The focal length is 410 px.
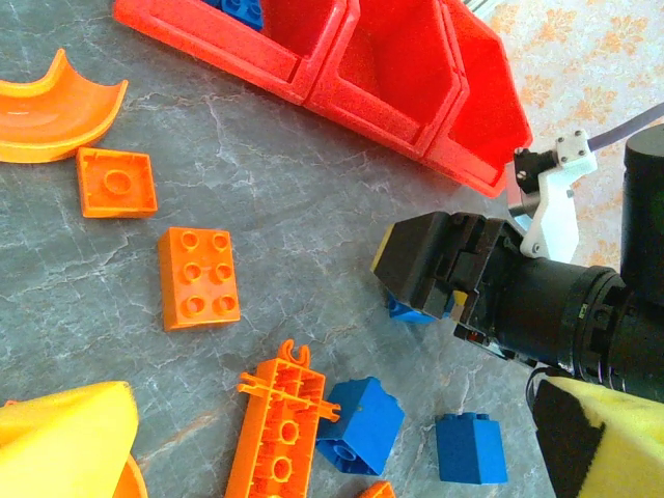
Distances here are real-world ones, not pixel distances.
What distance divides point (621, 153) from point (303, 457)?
0.596 m

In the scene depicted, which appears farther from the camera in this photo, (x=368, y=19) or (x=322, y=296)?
(x=368, y=19)

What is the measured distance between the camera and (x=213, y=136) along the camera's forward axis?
0.838 ft

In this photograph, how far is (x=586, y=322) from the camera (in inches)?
7.40

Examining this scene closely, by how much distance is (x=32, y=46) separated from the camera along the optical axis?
8.03 inches

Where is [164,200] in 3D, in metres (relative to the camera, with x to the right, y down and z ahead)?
(-0.088, -0.027, 0.220)

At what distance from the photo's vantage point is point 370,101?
0.990ft

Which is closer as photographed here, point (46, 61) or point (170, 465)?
point (170, 465)

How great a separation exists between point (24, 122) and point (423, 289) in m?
0.213

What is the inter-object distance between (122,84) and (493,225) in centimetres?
20.7

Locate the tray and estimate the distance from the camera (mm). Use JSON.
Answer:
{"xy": [394, 73], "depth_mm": 381}

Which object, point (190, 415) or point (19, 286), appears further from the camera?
point (190, 415)

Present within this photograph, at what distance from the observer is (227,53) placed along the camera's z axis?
242mm

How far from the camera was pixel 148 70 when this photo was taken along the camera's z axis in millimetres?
242

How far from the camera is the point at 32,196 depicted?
0.594 feet

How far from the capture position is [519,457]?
1.107ft

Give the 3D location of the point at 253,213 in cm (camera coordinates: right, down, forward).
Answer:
(-4.6, -2.3, 25.4)

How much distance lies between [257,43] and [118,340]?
0.187m
